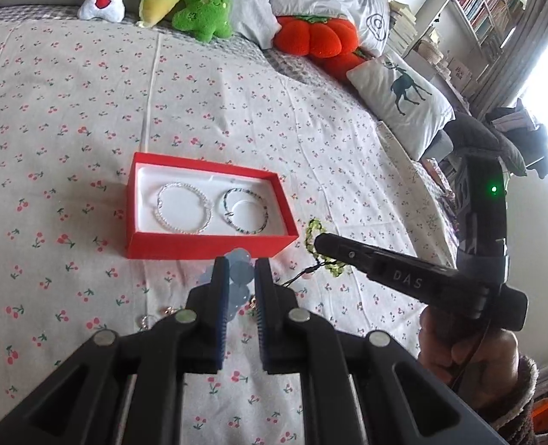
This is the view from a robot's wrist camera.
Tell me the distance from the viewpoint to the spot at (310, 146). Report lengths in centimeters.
Approximately 51.9 centimeters
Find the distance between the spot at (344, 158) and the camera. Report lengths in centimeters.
Approximately 56.8 centimeters
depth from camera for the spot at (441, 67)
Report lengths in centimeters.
Approximately 118.0 centimeters
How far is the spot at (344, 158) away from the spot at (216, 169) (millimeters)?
Approximately 370 millimeters
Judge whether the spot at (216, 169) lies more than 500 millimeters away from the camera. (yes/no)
No
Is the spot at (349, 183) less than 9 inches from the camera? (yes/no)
No
